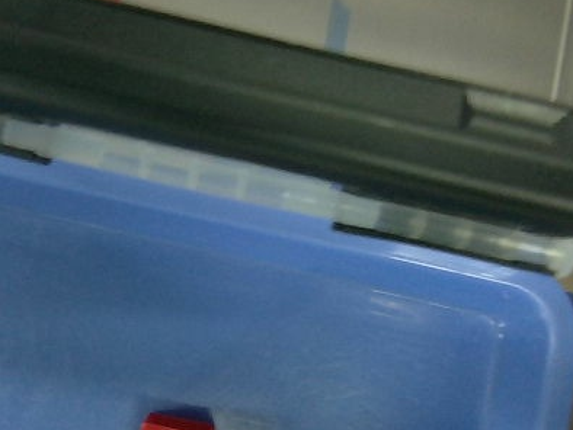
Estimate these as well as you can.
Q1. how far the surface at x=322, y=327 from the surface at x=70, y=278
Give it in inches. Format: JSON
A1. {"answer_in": 4.6}

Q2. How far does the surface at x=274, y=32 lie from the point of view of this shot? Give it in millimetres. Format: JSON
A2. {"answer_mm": 332}

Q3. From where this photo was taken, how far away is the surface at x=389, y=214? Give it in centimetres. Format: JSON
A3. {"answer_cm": 15.4}

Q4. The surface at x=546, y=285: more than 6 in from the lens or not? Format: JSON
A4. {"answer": true}

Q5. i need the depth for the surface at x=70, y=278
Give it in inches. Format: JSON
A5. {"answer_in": 11.9}

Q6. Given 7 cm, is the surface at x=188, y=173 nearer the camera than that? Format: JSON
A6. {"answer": false}

